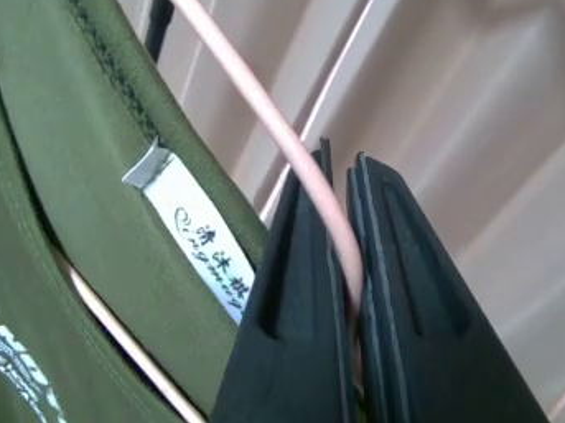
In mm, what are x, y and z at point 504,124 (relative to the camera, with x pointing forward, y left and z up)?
(552, -237, 93)

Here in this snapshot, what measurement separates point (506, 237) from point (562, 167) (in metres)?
0.109

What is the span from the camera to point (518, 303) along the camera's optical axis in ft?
2.055

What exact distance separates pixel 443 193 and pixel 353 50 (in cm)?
21.0

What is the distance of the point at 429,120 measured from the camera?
61.3 cm

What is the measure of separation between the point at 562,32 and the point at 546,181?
151 mm

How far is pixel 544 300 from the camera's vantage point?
0.599 meters

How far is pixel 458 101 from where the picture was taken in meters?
0.579

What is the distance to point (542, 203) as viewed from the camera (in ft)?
1.813

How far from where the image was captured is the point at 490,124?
1.847 ft

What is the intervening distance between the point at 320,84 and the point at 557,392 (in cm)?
49.0

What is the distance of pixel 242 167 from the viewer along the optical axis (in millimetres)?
902

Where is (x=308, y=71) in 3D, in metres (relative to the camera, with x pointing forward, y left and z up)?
(0.702, -0.037, 0.187)

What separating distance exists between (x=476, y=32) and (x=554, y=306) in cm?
31.9

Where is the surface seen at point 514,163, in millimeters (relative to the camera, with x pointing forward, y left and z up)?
(558, -250, 51)

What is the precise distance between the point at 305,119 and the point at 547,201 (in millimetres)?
345

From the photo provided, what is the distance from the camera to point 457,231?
644mm

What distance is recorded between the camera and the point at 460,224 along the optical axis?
0.634 meters
